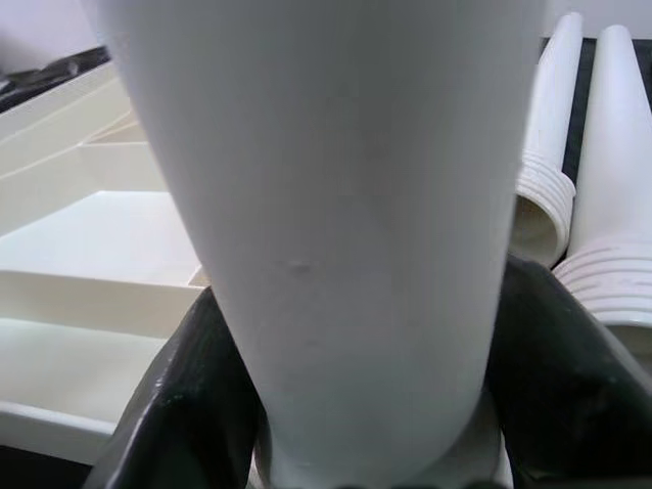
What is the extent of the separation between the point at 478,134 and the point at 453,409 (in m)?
0.04

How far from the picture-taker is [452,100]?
4.6 centimetres

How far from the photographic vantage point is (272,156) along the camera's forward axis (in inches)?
1.93

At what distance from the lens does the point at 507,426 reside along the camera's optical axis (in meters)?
0.06

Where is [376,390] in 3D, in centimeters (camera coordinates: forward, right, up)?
(5.4, 0.7, -1.9)

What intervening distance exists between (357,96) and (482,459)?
0.06 metres

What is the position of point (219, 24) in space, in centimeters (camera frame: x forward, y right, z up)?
(4.1, -1.1, 2.2)

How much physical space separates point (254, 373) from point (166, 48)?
44 mm

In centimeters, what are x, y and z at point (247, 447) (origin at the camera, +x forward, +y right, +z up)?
(6.4, -1.2, -3.1)

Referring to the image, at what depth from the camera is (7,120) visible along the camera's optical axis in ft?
1.03

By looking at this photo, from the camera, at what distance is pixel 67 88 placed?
0.36 m

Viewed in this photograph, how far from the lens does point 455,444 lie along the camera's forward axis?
6.3 cm

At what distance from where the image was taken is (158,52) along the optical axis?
0.04m

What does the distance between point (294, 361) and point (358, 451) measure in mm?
18

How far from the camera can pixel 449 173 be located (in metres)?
0.05

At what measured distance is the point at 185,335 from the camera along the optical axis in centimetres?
6.3

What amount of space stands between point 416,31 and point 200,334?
49mm
